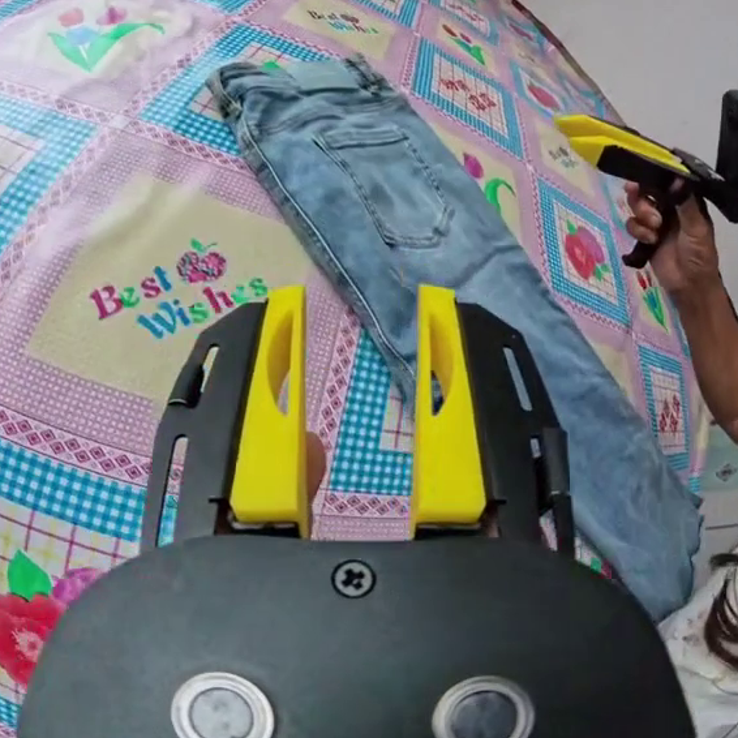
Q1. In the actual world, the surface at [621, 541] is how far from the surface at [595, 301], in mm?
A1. about 368 millimeters

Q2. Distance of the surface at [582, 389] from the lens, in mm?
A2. about 392 millimeters

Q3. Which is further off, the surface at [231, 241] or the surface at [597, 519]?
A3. the surface at [597, 519]

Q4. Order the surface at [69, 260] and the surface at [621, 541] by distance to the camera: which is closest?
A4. the surface at [69, 260]

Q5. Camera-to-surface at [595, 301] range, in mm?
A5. about 529 millimeters

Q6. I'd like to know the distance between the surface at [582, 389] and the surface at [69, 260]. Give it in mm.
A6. about 516 millimeters

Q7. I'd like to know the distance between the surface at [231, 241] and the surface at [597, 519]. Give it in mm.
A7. about 494 millimeters

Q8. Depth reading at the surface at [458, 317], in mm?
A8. about 105 millimeters

